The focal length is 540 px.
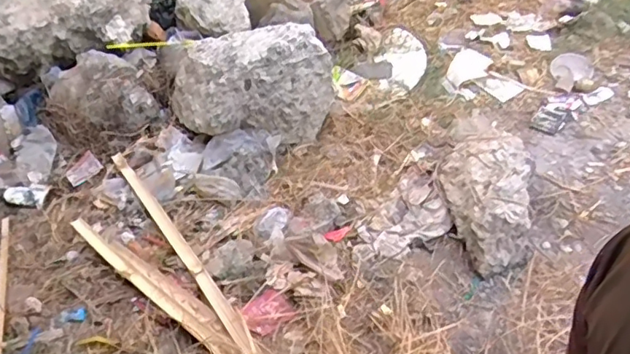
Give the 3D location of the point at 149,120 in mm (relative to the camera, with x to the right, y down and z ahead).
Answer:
(-368, -125, 1194)

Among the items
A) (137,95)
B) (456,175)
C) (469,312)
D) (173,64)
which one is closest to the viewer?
(469,312)

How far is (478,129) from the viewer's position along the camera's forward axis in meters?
1.18

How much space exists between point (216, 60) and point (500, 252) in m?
0.66

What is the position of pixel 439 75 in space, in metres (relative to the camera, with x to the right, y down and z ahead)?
(0.299, -0.244, 1.294)

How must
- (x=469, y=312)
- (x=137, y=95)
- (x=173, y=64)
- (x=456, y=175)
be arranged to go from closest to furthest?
(x=469, y=312) → (x=456, y=175) → (x=137, y=95) → (x=173, y=64)

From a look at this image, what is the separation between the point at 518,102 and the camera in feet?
3.98

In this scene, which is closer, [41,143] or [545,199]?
[545,199]

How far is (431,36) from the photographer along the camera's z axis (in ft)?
4.54

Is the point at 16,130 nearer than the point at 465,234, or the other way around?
the point at 465,234

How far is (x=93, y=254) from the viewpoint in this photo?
1010mm

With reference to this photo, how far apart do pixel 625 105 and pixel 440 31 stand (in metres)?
0.47

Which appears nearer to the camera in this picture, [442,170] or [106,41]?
[442,170]

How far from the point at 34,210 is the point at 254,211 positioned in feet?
1.50

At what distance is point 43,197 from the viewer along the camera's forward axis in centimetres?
113.0

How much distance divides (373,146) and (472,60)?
0.34 m

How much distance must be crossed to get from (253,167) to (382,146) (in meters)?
0.28

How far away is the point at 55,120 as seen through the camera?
119.2cm

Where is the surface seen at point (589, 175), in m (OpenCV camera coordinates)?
(0.544, -0.004, 1.068)

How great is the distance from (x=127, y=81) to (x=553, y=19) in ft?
3.42

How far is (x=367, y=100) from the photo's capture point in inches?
49.28

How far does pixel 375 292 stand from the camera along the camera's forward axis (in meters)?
0.93

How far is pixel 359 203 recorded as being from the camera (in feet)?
3.52
